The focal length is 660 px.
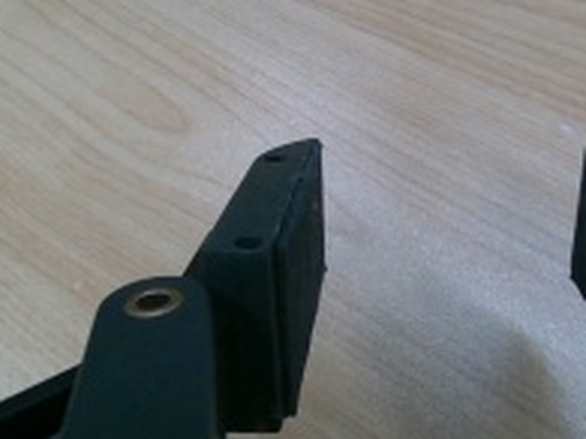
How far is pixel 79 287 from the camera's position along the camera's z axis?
137mm

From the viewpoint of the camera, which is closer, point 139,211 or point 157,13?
point 139,211

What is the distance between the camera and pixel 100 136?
155 millimetres

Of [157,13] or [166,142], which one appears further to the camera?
[157,13]

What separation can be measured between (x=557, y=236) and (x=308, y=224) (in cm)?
6.4

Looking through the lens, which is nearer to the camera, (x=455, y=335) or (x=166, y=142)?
(x=455, y=335)

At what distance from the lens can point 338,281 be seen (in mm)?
130

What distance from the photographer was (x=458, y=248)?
13.0cm

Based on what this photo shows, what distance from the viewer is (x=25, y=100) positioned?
0.536 ft

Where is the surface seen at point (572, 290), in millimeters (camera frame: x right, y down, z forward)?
(54, 14, 122)

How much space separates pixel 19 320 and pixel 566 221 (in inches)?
4.30

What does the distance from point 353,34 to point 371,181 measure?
4.4cm

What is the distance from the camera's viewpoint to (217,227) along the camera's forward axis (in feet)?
0.264

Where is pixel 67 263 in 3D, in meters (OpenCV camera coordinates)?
(-0.044, 0.008, 0.140)

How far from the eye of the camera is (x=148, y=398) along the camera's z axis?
0.195ft

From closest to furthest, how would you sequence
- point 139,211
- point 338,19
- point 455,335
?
point 455,335 < point 139,211 < point 338,19

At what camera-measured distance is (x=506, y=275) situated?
125 millimetres

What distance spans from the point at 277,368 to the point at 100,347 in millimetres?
21

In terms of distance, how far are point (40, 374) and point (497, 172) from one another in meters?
0.097

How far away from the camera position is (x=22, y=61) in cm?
17.0

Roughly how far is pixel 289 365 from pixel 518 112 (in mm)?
93

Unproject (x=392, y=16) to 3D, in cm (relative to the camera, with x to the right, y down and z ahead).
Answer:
(2.6, -5.2, 16.4)

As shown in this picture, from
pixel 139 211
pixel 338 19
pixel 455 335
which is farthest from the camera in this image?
pixel 338 19
